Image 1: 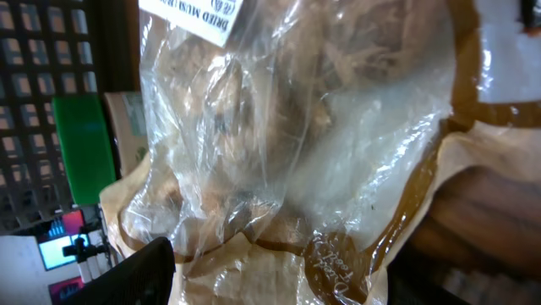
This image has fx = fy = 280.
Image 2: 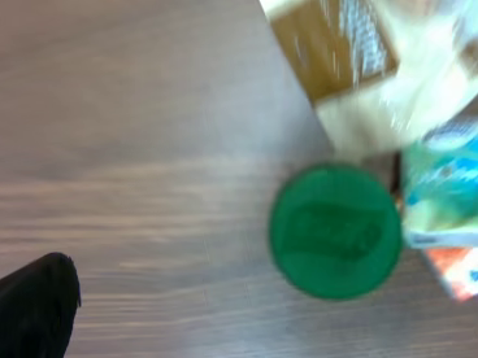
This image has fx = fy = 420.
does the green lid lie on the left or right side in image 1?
Left
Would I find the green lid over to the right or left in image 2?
Right
